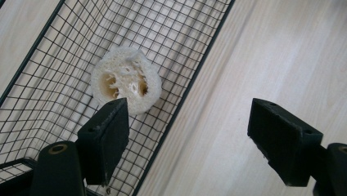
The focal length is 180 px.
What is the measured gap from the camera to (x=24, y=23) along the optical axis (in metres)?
0.24

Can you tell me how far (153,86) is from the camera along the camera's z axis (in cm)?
15.5

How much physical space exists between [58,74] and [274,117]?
258 mm

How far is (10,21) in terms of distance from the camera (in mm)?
243

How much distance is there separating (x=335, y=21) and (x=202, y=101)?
0.22 metres

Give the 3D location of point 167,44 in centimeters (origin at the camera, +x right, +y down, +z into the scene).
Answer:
(-0.8, -7.3, 24.1)

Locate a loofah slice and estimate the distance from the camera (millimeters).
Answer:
(127, 80), 157 millimeters

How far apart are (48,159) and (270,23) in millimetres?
285

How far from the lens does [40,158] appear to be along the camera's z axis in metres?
0.06

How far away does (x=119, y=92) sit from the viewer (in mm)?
159

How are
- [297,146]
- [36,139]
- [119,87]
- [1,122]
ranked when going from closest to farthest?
[297,146] < [119,87] < [1,122] < [36,139]

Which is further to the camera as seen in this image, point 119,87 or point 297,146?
point 119,87

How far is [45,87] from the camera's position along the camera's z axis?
0.772 feet

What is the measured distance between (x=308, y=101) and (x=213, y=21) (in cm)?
16.8

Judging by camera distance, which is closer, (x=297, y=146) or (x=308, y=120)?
(x=297, y=146)

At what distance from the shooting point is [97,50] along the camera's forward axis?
0.24m

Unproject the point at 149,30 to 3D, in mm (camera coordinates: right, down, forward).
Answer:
(-33, -92, 241)

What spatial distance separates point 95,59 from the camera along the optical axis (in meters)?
0.24
